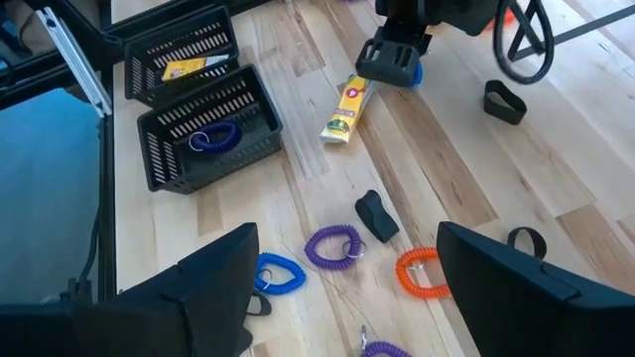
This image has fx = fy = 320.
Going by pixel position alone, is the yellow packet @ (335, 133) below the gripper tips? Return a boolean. False
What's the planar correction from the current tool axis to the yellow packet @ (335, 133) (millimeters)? Right 2mm and down 23mm
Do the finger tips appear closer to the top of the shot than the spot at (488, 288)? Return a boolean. True
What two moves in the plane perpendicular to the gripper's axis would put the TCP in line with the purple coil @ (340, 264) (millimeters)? Right 5mm and down 131mm
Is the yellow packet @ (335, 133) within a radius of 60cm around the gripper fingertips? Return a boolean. True
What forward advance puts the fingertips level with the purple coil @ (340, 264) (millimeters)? Approx. 167mm
